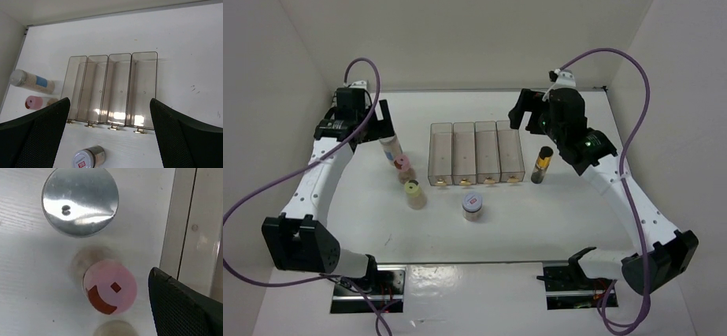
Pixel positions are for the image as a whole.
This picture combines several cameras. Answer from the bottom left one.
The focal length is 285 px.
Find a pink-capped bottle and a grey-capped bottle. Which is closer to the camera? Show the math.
Pink-capped bottle: pixel (110, 286), depth ≈ 26.0 cm
Grey-capped bottle: pixel (81, 197), depth ≈ 21.1 cm
Depths: 21.1 < 26.0
Closer: grey-capped bottle
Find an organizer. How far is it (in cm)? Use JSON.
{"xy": [220, 208], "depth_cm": 37.5}
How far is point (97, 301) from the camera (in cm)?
26.0
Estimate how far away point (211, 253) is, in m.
0.378
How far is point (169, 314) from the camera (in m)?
0.112
